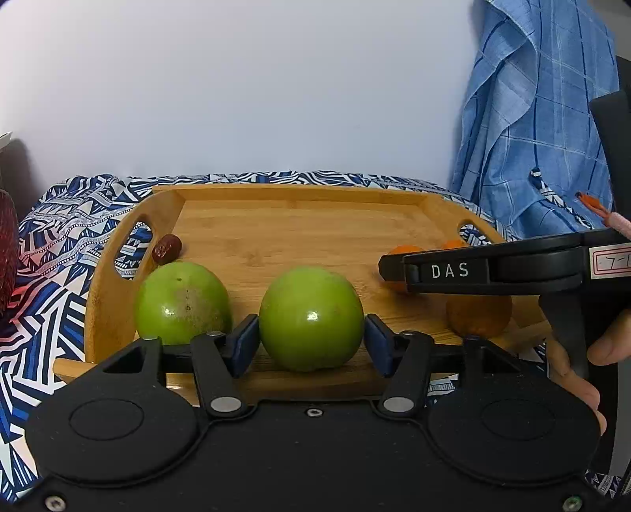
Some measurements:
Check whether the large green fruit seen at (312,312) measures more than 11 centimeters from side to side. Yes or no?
no
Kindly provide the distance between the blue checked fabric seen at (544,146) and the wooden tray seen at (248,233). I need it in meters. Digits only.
0.654
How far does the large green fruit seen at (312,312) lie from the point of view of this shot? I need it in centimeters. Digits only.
11.9
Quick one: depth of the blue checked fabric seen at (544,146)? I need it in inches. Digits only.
19.0
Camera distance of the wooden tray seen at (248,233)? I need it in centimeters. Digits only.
27.4
